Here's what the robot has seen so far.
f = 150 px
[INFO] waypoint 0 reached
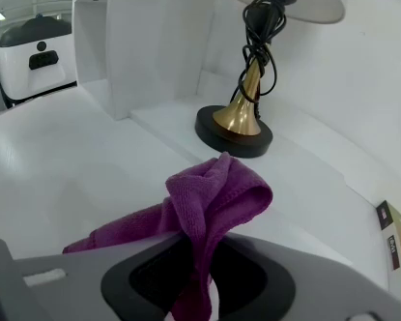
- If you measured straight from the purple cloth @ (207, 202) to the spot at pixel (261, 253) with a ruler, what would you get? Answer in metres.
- Approximately 0.047 m
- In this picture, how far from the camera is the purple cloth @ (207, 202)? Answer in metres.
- Approximately 0.098 m
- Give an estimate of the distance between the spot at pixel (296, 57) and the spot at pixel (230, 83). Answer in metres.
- Approximately 0.150 m
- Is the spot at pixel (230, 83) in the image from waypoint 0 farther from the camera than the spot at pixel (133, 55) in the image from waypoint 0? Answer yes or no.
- Yes
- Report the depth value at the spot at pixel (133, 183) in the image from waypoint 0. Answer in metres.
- Approximately 0.158 m
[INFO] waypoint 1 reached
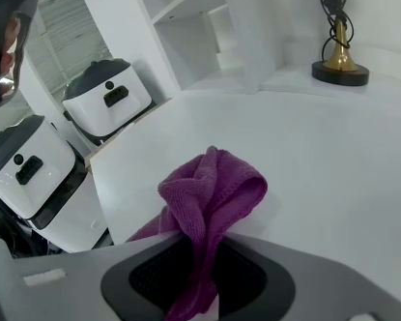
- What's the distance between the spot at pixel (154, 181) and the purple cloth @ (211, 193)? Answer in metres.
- Approximately 0.132 m
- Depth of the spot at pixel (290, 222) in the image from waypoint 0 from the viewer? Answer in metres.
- Approximately 0.144 m
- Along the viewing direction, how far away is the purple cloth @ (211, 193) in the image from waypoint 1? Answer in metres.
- Approximately 0.096 m
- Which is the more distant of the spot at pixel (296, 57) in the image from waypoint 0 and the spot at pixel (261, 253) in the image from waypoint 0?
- The spot at pixel (296, 57) in the image from waypoint 0
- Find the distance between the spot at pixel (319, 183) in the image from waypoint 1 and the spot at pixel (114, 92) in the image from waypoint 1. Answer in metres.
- Approximately 1.014 m
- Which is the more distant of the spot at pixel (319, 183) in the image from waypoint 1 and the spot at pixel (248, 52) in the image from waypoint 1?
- The spot at pixel (248, 52) in the image from waypoint 1
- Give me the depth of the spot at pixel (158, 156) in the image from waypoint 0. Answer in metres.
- Approximately 0.194 m
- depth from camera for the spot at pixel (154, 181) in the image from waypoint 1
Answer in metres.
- Approximately 0.206 m
